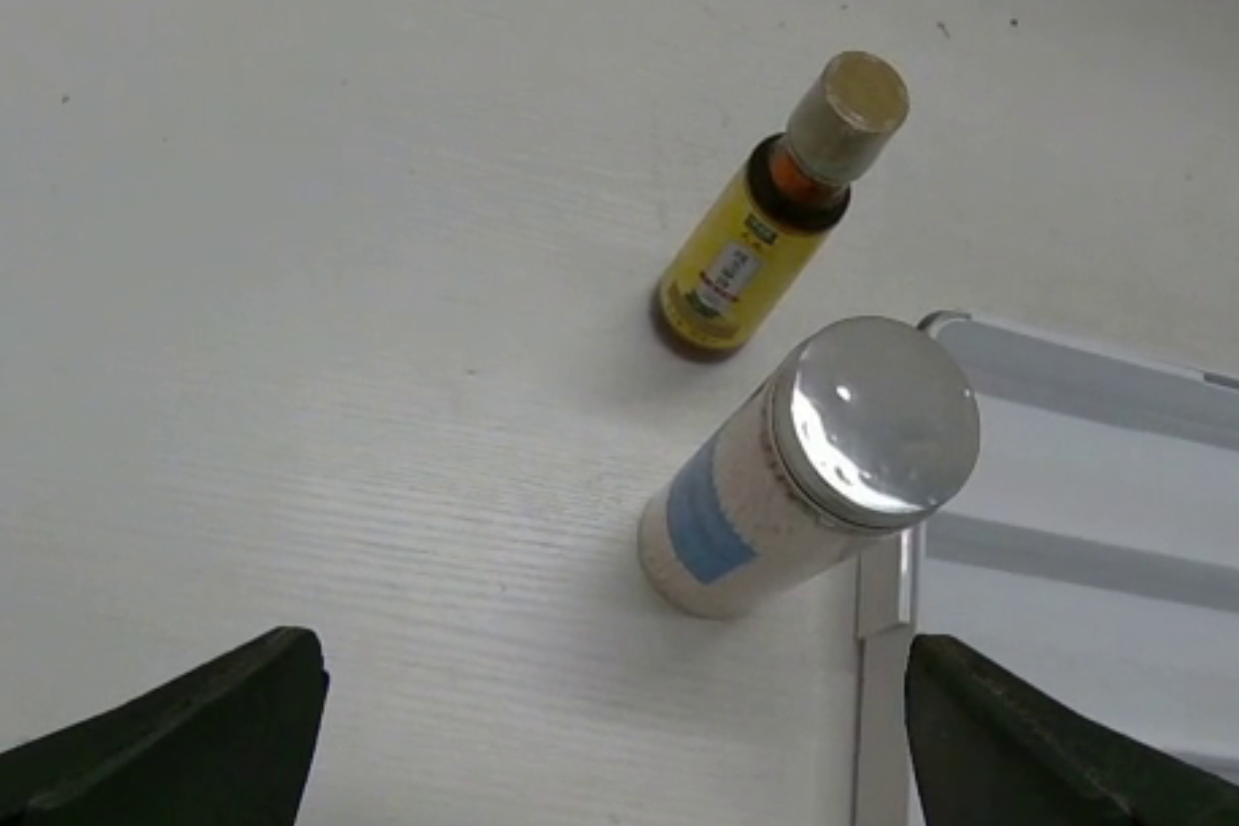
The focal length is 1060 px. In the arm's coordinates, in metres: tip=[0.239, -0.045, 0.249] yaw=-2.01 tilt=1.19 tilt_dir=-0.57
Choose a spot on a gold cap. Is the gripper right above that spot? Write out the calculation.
Gold cap: at (848, 114)
Where the gripper would land: (425, 772)
Offset right in the picture ≈ 0.091 m
Offset up in the picture ≈ 0.174 m
Picture right, in the arm's axes = (cos(yaw), sin(yaw)) = (cos(-2.01), sin(-2.01)) = (-0.425, -0.905)
Picture up, in the arm's axes = (-sin(yaw), cos(yaw)) = (0.905, -0.425)
Move = offset right × picture right + offset up × picture up = 0.091 × (-0.425, -0.905) + 0.174 × (0.905, -0.425) = (0.119, -0.156) m
Target = tip + move = (0.239, -0.045) + (0.119, -0.156) = (0.358, -0.201) m
Length of the move = √(0.119² + (-0.156)²) = 0.196 m
Lined up (within 0.02 m)? 0.196 ≥ 0.02, so no
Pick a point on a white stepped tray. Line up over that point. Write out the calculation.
White stepped tray: at (1202, 554)
Where the gripper would land: (425, 772)
Offset right in the picture ≈ 0.340 m
Offset up in the picture ≈ 0.104 m
Picture right, in the arm's axes = (cos(yaw), sin(yaw)) = (cos(-2.01), sin(-2.01)) = (-0.425, -0.905)
Picture up, in the arm's axes = (-sin(yaw), cos(yaw)) = (0.905, -0.425)
Move = offset right × picture right + offset up × picture up = 0.340 × (-0.425, -0.905) + 0.104 × (0.905, -0.425) = (-0.050, -0.352) m
Target = tip + move = (0.239, -0.045) + (-0.050, -0.352) = (0.189, -0.397) m
Length of the move = √((-0.050)² + (-0.352)²) = 0.356 m
Already lined up (within 0.02 m)? 0.356 ≥ 0.02, so no
